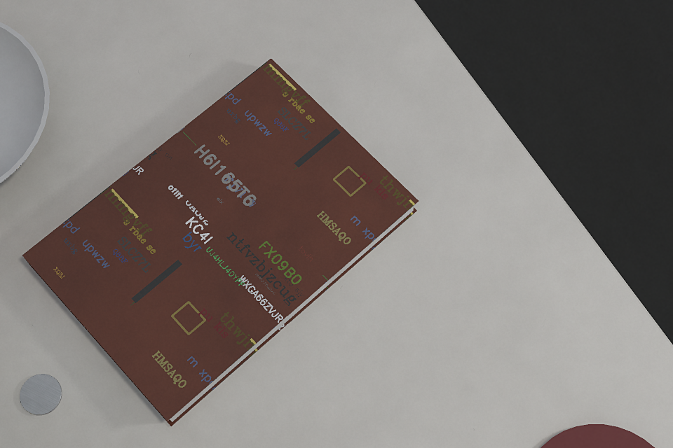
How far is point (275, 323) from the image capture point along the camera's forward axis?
0.645m

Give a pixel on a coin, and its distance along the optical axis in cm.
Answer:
[41, 394], 64.4 cm

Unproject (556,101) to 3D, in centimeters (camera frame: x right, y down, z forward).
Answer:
(24.6, -13.7, 123.2)

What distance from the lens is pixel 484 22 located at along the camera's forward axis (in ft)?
4.253

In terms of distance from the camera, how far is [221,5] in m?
0.744

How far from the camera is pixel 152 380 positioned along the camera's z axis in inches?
24.90

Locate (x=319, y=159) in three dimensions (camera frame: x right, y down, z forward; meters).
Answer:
(-0.011, -0.040, 0.684)

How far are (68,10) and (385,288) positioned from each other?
28.8 cm

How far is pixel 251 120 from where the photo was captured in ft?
2.277

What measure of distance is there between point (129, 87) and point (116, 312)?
159mm

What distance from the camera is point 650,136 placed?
3.557 ft

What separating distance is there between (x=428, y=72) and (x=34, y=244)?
27.6 centimetres

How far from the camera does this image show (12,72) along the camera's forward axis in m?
0.711

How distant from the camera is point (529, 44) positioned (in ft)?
3.996

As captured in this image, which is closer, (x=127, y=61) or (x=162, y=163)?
(x=162, y=163)

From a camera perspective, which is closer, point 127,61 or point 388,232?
point 388,232

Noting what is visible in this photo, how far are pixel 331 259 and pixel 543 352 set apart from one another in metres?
0.138
